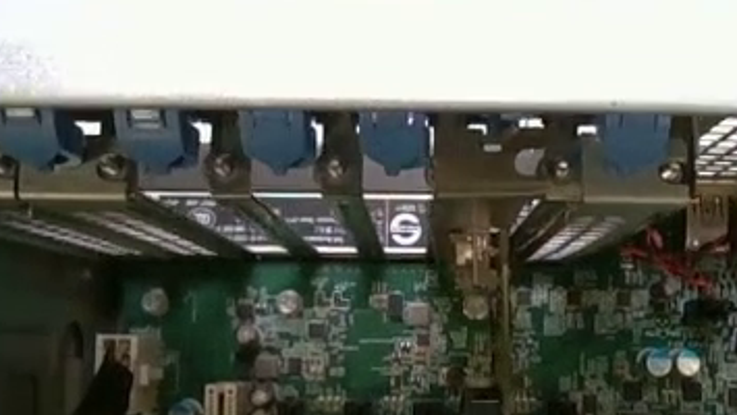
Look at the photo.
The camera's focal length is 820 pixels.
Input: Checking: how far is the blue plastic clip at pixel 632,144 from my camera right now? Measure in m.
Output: 0.139
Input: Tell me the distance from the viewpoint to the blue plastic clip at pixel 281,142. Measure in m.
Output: 0.136
